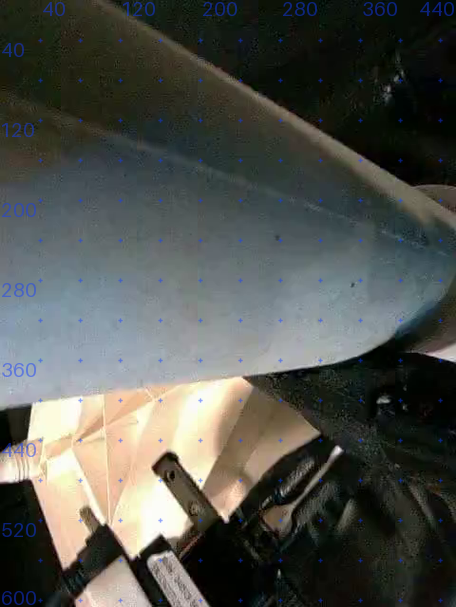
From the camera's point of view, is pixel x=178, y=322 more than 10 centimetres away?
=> Nope.
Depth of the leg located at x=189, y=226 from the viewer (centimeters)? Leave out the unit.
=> 4.4
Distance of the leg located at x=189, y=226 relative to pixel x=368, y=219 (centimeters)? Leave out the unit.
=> 3.4
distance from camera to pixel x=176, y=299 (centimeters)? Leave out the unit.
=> 4.5
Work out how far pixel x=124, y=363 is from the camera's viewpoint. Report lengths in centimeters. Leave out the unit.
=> 4.7
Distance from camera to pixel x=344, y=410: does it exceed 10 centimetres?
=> Nope.
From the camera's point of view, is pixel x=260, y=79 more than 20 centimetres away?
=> Yep.
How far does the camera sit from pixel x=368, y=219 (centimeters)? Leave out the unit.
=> 6.3
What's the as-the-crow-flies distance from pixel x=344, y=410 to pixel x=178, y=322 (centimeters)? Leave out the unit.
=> 3.8
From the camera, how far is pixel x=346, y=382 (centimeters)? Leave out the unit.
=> 6.9
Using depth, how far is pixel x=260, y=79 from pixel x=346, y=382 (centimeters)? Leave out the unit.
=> 27.2
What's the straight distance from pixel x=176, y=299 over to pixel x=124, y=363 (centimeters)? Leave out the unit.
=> 1.1
